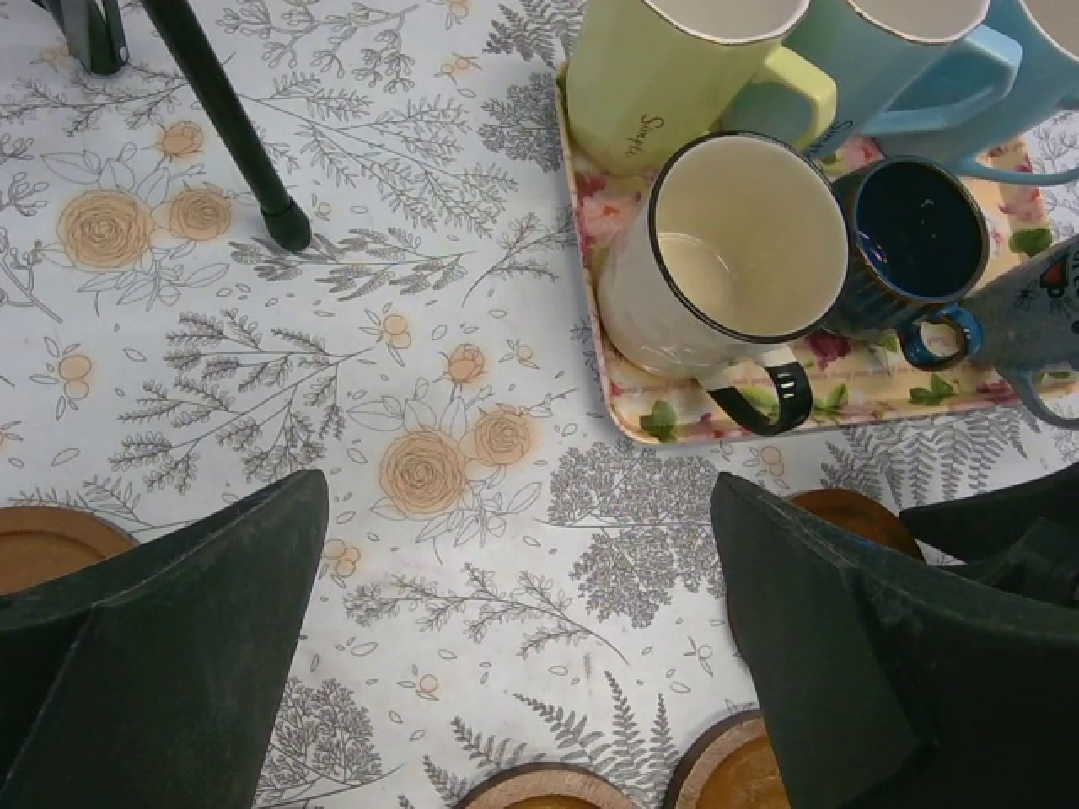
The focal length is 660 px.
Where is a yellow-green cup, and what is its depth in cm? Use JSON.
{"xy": [658, 66], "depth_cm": 25.9}
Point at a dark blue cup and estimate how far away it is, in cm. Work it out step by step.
Pixel: (916, 226)
Endpoints: (904, 355), (914, 156)
Size in pixels = √((914 - 904)² + (355 - 156)²) = 199 px
Actual size ≈ 9.7 cm
Distance = focal length · actual size / size in pixels = 660 · 9.7 / 199 = 32.2 cm
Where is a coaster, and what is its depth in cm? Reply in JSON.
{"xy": [46, 543], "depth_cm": 26.0}
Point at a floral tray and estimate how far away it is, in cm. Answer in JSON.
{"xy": [864, 383], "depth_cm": 36.0}
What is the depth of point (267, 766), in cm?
27.0
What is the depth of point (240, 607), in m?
0.10
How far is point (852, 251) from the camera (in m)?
0.29
